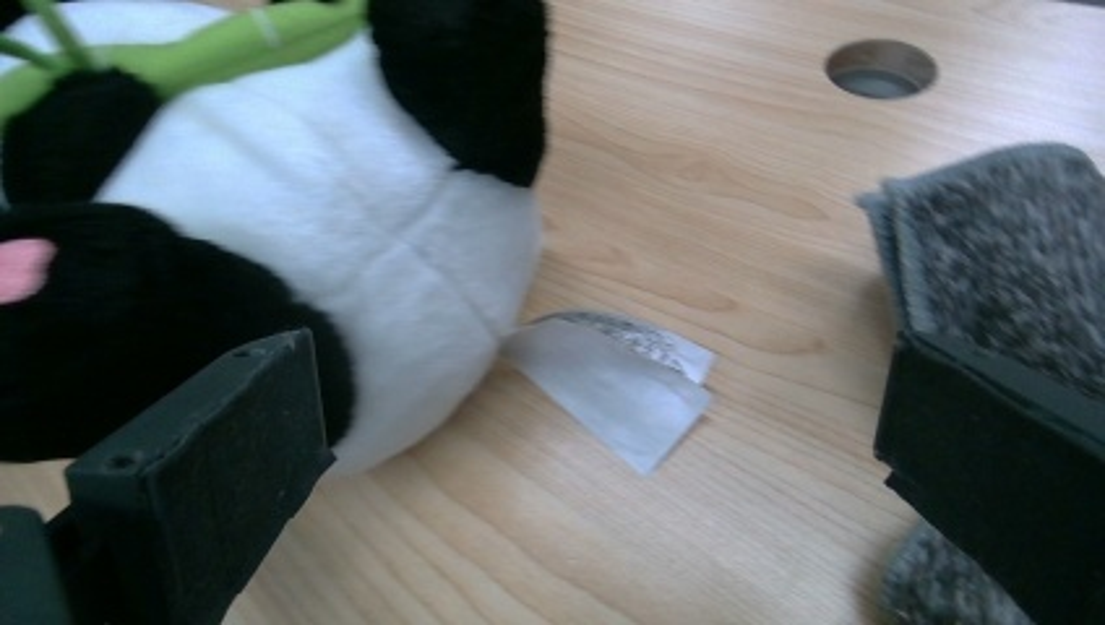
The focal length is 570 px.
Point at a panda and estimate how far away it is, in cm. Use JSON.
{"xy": [301, 196], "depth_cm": 13.3}
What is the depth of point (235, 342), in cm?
10.1
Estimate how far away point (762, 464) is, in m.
0.177
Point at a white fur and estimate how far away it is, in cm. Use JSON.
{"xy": [285, 162], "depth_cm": 13.4}
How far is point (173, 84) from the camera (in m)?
0.145
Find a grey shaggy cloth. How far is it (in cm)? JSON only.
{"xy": [989, 227], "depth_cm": 16.1}
